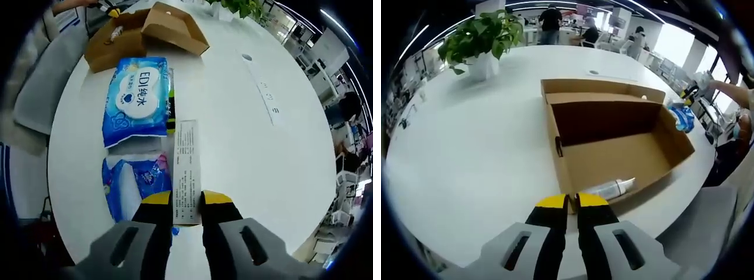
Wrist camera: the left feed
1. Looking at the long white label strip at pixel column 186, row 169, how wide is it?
2.6cm
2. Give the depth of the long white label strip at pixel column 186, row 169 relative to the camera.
11.7cm
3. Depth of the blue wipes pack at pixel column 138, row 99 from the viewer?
17.4cm
